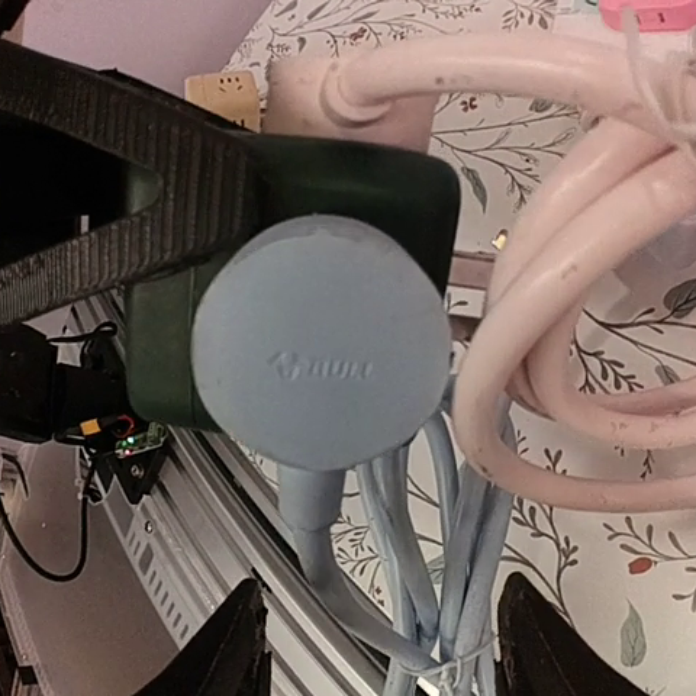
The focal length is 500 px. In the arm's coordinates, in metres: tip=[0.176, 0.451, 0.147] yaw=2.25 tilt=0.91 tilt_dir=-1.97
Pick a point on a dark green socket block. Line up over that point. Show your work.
Dark green socket block: at (403, 192)
Spot straight below the gripper: (537, 545)
Error right in the image ≈ 0.026 m, ignoring height (the point only appears left of the landing spot because of the viewpoint)
Error up in the image ≈ 0.068 m
Image right, in the arm's axes = (cos(yaw), sin(yaw)) = (cos(2.25), sin(2.25)) = (-0.628, 0.778)
Image up, in the arm's axes = (-sin(yaw), cos(yaw)) = (-0.778, -0.628)
Move = error right × image right + error up × image up = 0.026 × (-0.628, 0.778) + 0.068 × (-0.778, -0.628) = (-0.069, -0.022) m
Target = tip + move = (0.176, 0.451) + (-0.069, -0.022) = (0.107, 0.429) m
Length of the move = √((-0.069)² + (-0.022)²) = 0.072 m
Lined up already (within 0.02 m)? 0.072 ≥ 0.02, so no
